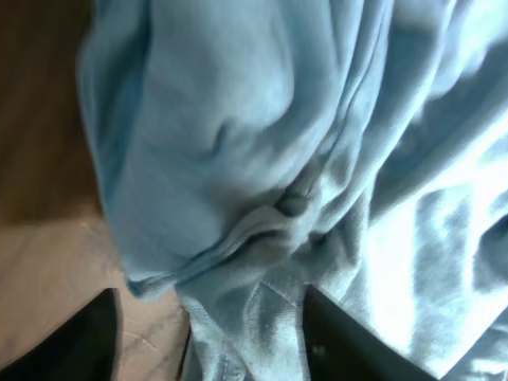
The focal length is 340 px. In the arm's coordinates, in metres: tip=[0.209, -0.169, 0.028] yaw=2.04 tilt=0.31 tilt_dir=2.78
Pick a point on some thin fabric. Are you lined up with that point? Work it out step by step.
Thin fabric: at (318, 130)
Where the gripper would land: (192, 278)
Error right in the picture ≈ 0.041 m
Error up in the picture ≈ 0.049 m
Picture right, in the arm's axes = (cos(yaw), sin(yaw)) = (cos(2.04), sin(2.04)) = (-0.452, 0.892)
Picture up, in the arm's axes = (-sin(yaw), cos(yaw)) = (-0.892, -0.452)
Move = error right × picture right + error up × picture up = 0.041 × (-0.452, 0.892) + 0.049 × (-0.892, -0.452) = (-0.062, 0.014) m
New position = tip + move = (0.209, -0.169) + (-0.062, 0.014) = (0.147, -0.155) m
Length of the move = √((-0.062)² + 0.014²) = 0.064 m
Lined up (within 0.02 m)? 0.064 ≥ 0.02, so no
